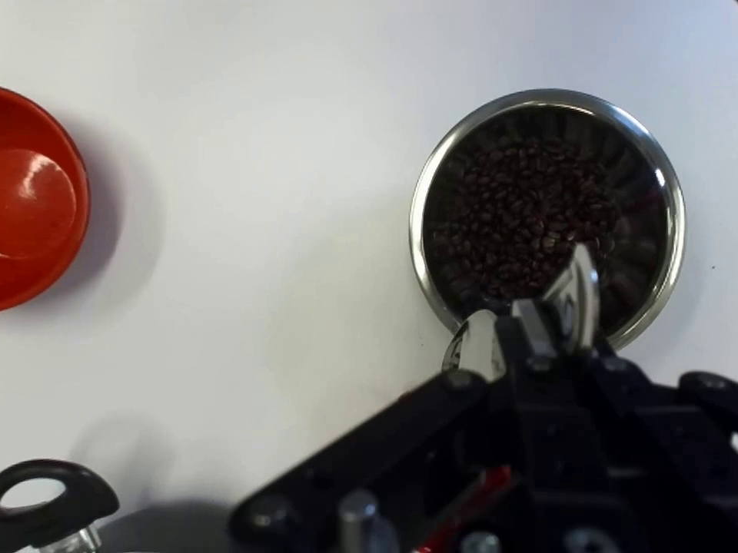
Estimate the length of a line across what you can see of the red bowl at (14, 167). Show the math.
True span ≈ 14.6 cm
Edges: (16, 94), (16, 304)
Span in pixels = 304 - 94 = 210 px
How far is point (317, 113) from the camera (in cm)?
46.5
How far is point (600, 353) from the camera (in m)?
0.138
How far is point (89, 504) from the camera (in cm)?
35.9
